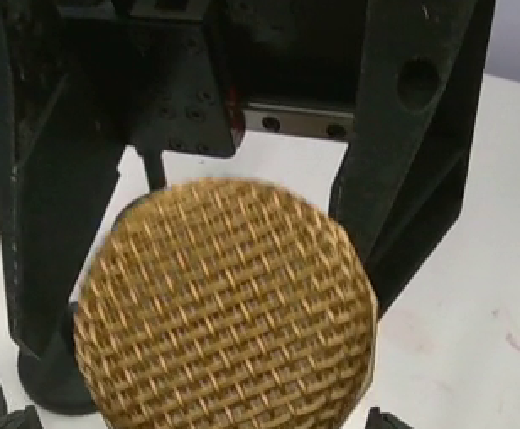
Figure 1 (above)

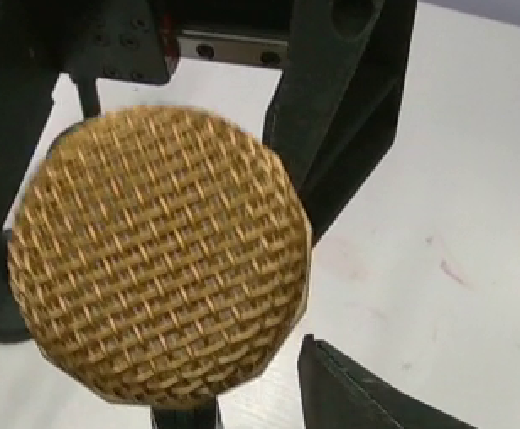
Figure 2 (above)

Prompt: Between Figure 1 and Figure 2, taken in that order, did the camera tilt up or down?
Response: Down

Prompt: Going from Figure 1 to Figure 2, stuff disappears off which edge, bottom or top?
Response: Top

